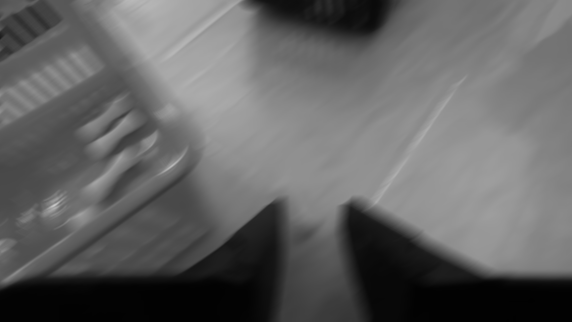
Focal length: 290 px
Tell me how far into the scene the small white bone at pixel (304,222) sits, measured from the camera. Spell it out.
four inches
